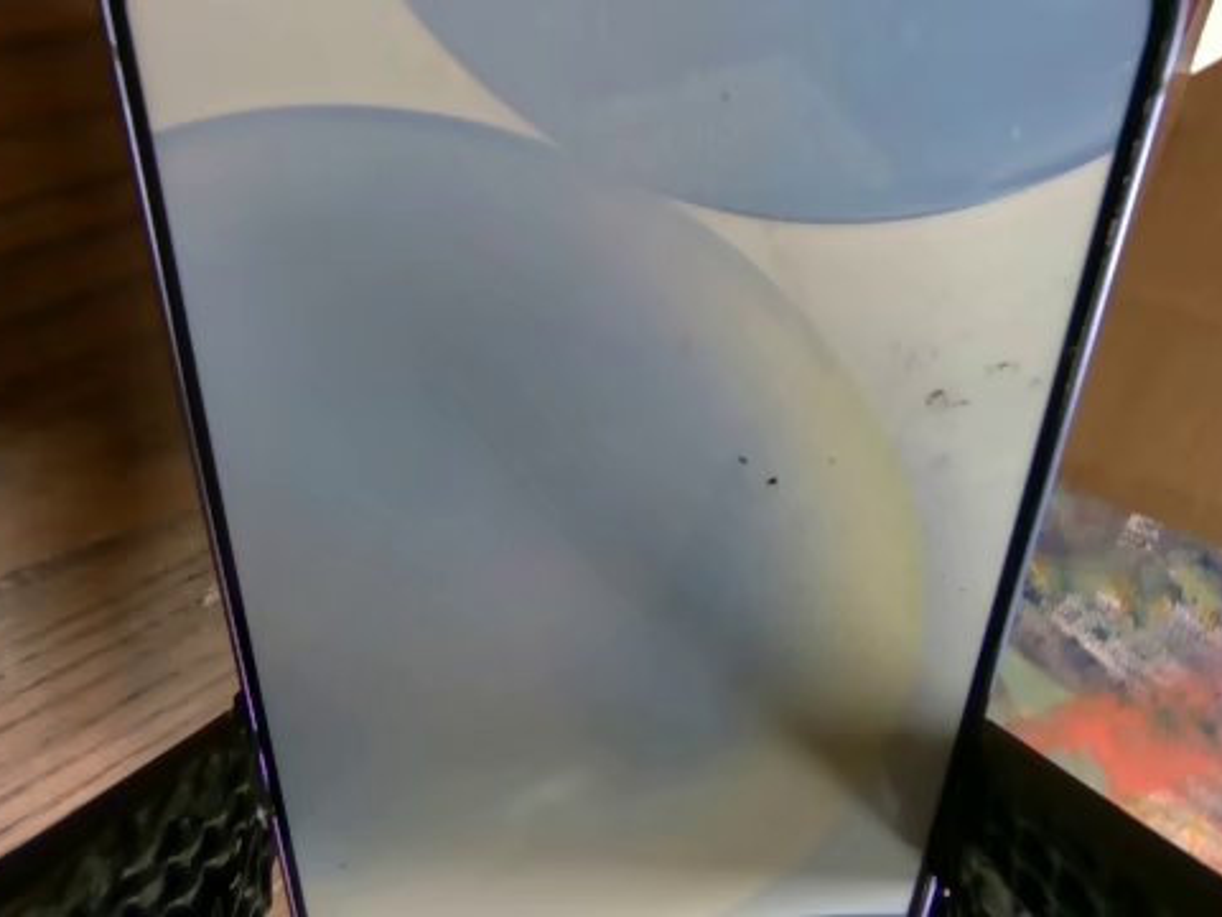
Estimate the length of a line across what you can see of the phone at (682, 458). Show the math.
True size ≈ 7.5 cm
Edges: (197, 458), (1055, 458)
Size in the image = 1055 - 197 = 858 px
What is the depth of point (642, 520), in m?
0.07
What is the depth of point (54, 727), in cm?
12.5
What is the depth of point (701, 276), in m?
0.07
